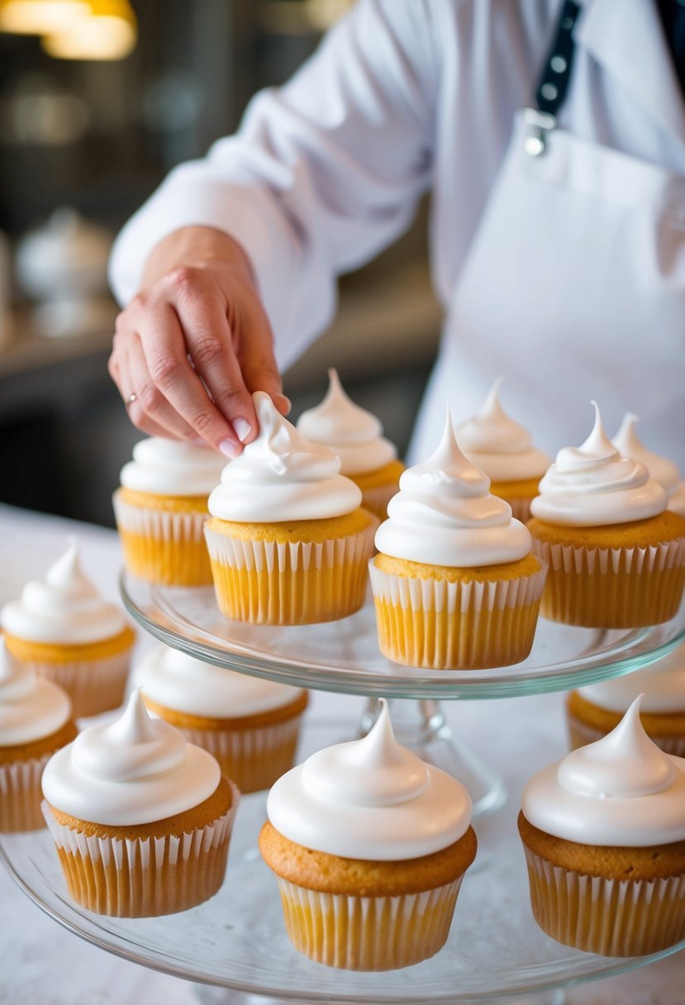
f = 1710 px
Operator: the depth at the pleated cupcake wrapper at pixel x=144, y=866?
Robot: 633 millimeters
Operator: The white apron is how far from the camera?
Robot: 894 millimeters
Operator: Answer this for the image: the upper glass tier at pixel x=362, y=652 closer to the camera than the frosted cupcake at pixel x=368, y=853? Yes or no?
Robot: no
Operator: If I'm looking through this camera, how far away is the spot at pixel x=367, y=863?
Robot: 601 millimeters
